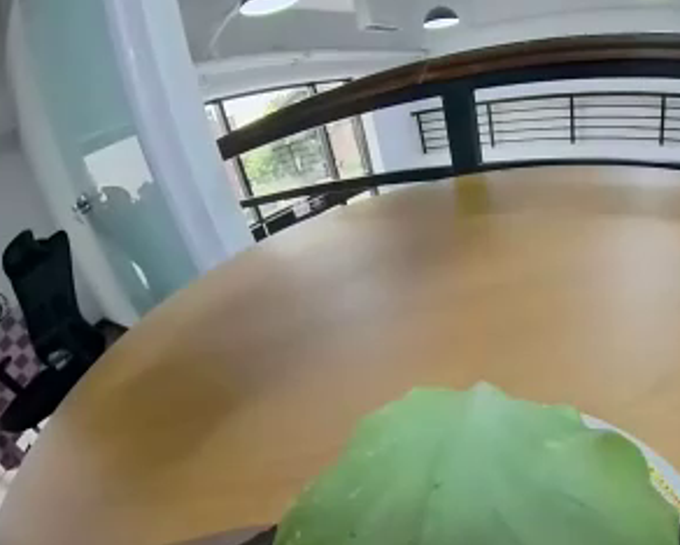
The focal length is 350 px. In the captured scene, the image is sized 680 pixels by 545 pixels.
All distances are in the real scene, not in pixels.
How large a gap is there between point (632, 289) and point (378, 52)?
6.658 m

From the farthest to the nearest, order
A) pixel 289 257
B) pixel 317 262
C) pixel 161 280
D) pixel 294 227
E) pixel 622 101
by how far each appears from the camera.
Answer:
pixel 622 101 > pixel 161 280 > pixel 294 227 > pixel 289 257 > pixel 317 262

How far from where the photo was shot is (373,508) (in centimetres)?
7.5

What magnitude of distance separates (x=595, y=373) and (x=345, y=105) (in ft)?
2.846

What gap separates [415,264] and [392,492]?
277mm

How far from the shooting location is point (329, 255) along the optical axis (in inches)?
17.68

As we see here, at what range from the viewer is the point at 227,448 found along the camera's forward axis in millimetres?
202

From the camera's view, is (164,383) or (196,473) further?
(164,383)

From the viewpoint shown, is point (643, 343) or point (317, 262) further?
point (317, 262)

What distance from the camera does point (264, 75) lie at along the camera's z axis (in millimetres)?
5135

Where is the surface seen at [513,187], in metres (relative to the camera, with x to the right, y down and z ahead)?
(0.250, -0.140, 0.494)

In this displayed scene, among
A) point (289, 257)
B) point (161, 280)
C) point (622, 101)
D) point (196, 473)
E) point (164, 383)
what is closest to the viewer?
point (196, 473)

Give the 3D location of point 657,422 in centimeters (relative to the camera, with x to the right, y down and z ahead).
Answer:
(13.6, 6.3, 10.1)

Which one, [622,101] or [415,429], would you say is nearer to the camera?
[415,429]

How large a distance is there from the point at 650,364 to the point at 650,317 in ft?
0.153

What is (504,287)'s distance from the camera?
0.248 metres

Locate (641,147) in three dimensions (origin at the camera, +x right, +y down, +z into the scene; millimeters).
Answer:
(4474, -2321, 4230)

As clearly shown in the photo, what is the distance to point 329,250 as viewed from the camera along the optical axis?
46.9cm

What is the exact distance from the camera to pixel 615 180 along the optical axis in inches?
16.41

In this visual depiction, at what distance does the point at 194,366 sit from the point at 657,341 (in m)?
0.353

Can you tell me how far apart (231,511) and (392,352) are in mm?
131

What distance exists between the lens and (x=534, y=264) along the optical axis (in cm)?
26.5

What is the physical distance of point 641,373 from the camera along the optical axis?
0.127 metres
